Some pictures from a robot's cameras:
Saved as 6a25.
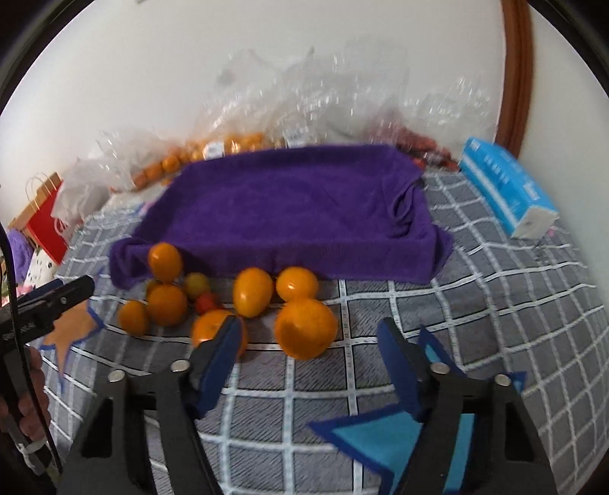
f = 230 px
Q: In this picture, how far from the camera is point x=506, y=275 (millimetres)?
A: About 167 mm.
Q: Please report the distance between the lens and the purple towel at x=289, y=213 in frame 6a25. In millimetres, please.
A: Close to 264 mm.
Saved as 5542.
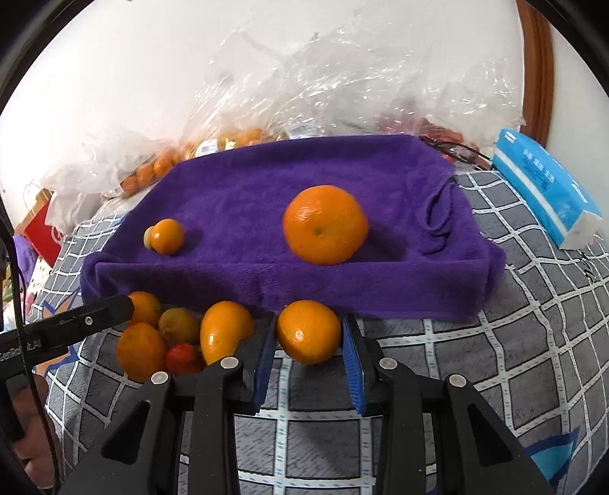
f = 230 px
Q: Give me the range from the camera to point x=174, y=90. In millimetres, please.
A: I'd say 327 mm.
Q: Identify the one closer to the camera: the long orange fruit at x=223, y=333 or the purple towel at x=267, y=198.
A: The long orange fruit, it seems.
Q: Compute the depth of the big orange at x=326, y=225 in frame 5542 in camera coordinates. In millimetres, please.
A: Approximately 107 mm.
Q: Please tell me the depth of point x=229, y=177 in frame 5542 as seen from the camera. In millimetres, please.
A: 279 mm from the camera.
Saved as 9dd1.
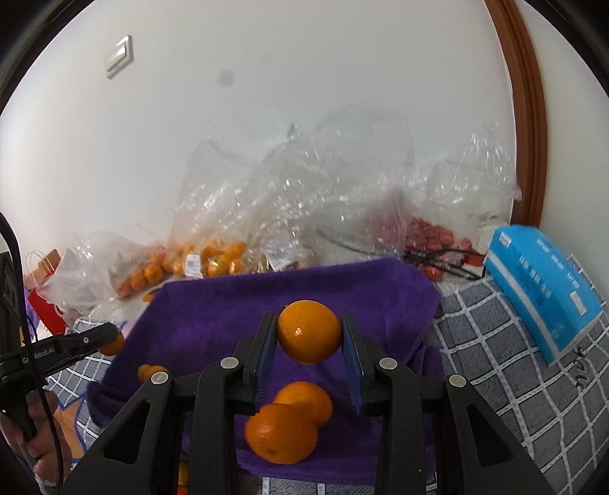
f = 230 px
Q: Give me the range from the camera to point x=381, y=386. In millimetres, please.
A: The depth is 71 mm.
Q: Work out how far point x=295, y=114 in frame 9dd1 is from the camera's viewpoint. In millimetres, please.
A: Maybe 323 mm.
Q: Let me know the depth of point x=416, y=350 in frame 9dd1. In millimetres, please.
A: Point x=416, y=350 in frame 9dd1 sits about 158 mm away.
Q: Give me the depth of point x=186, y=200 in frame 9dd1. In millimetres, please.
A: Depth: 333 mm.
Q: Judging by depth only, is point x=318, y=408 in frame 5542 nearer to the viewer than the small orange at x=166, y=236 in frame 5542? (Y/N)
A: Y
